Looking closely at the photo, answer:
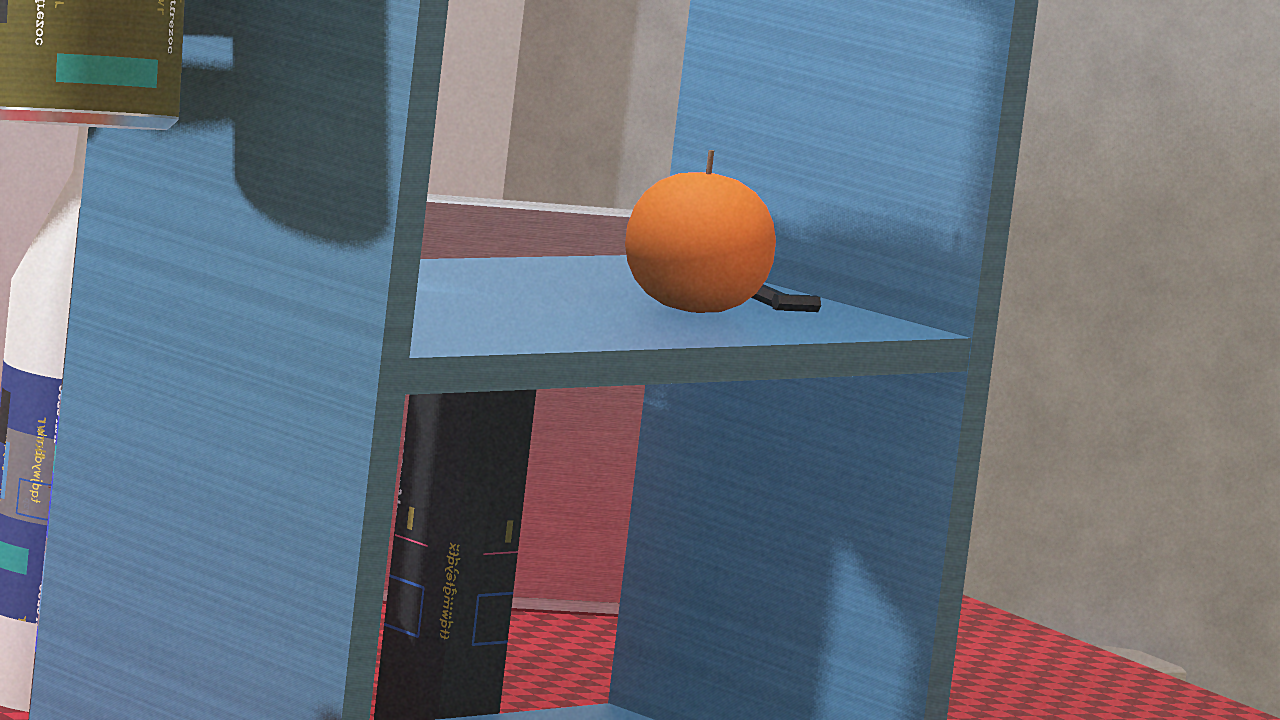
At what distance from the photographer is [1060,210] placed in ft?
16.28

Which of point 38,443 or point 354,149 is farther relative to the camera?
point 38,443

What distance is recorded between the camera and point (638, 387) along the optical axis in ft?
8.90

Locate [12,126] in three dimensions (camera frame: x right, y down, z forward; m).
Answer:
(-0.358, -0.133, 3.137)

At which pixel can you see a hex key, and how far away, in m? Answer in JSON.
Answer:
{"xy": [787, 300], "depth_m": 2.353}

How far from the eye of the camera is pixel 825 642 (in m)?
2.41

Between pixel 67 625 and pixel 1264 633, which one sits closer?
pixel 67 625

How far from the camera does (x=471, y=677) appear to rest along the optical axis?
96.85 inches

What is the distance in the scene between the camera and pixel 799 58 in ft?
7.91

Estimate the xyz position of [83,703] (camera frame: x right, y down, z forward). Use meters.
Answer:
(-0.228, 0.141, 2.257)

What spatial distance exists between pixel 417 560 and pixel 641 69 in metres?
2.57

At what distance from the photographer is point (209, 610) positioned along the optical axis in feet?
7.20

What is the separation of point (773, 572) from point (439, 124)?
913 millimetres

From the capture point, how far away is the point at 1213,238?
4945 mm

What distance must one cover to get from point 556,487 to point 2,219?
1.795ft

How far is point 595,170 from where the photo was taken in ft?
16.48

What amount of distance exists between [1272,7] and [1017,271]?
0.33m

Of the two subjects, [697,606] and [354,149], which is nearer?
[354,149]
